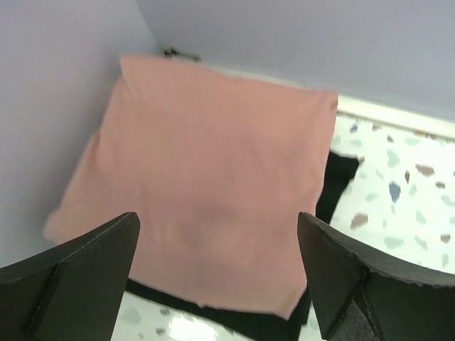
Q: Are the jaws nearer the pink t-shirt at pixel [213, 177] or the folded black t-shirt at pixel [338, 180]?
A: pink t-shirt
